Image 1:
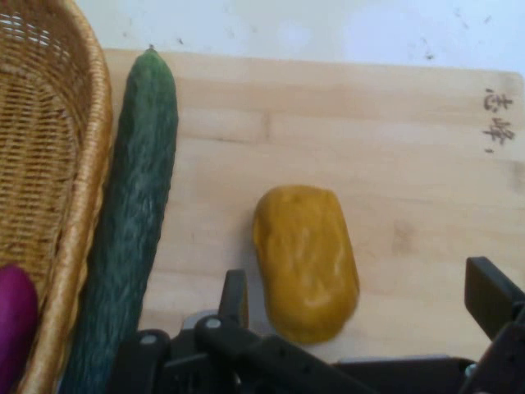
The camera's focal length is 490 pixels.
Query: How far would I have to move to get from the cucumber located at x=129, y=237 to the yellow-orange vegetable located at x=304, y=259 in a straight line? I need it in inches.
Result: 4.0 inches
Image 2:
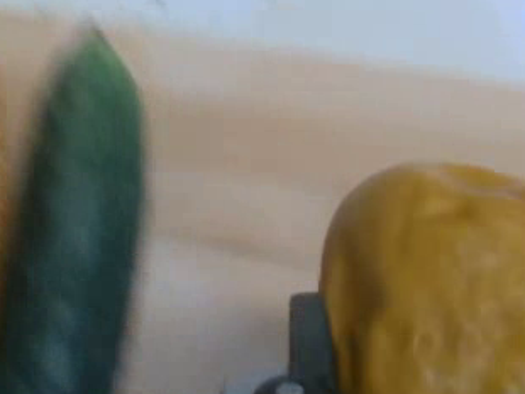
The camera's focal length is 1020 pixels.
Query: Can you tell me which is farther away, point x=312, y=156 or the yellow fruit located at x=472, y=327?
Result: Point x=312, y=156
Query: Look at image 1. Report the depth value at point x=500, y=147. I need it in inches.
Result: 13.5 inches
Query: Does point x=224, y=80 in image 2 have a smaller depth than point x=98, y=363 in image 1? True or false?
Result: False
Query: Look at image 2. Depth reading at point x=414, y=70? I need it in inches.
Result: 13.1 inches
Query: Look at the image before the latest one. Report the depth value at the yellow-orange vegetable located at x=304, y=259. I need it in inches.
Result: 10.8 inches
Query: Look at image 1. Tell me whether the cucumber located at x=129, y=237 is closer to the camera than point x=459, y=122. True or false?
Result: True
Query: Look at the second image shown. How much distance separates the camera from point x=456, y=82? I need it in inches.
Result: 13.0 inches
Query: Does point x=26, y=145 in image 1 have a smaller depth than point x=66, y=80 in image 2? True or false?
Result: False
